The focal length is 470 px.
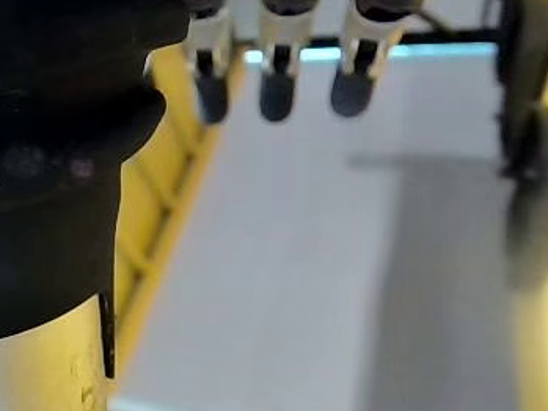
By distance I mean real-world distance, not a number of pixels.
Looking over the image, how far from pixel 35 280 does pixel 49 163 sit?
1.9 centimetres

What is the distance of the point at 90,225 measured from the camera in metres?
0.063

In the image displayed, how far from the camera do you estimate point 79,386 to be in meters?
0.075

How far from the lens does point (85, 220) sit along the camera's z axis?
0.062m

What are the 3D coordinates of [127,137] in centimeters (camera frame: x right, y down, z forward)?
(-2.0, -0.9, 6.2)

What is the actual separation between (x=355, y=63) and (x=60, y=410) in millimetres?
141

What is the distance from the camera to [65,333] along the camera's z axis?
6.9 centimetres

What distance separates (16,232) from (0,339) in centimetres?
1.8

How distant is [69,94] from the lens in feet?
0.173

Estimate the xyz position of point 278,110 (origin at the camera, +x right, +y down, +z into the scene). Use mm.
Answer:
(2, -39, 196)

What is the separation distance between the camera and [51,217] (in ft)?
0.191

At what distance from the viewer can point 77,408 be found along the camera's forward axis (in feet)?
0.250

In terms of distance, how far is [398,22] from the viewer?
150mm

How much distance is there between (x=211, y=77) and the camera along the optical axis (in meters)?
0.162

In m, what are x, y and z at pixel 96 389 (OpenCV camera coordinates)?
(-0.030, 0.031, 0.078)
